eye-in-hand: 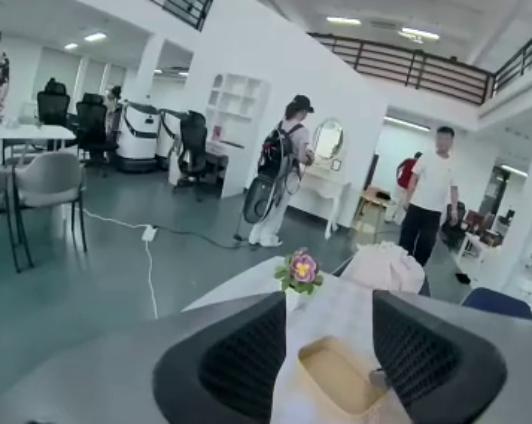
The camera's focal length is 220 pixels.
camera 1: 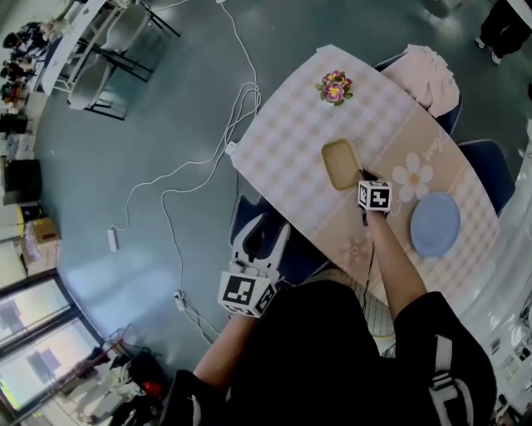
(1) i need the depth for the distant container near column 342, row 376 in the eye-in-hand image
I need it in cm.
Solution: Roughly 37 centimetres
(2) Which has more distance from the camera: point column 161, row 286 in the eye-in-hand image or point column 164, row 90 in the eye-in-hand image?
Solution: Point column 164, row 90 in the eye-in-hand image
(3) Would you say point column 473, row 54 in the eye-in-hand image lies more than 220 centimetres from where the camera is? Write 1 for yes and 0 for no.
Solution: 1
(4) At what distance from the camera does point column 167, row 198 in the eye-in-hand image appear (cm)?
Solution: Roughly 296 centimetres
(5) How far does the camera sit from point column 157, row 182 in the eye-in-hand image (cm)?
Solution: Roughly 344 centimetres
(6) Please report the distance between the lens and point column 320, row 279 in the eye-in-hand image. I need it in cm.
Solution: Roughly 54 centimetres
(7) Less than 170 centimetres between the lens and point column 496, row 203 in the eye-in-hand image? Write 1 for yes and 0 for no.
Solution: 0
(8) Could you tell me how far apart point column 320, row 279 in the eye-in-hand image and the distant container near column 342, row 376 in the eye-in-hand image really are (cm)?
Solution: Roughly 22 centimetres
